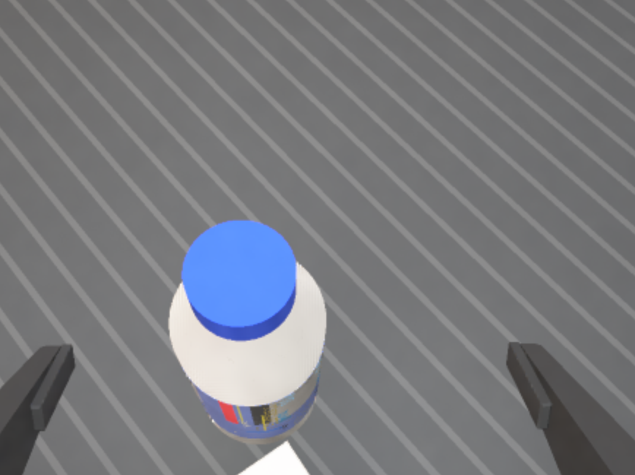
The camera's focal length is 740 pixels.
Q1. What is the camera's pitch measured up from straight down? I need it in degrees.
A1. 24

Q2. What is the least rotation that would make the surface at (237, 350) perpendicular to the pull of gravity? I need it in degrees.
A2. 66

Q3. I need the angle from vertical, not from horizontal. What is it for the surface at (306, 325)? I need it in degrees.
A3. 24

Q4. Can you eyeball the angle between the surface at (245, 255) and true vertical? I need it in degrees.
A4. 90

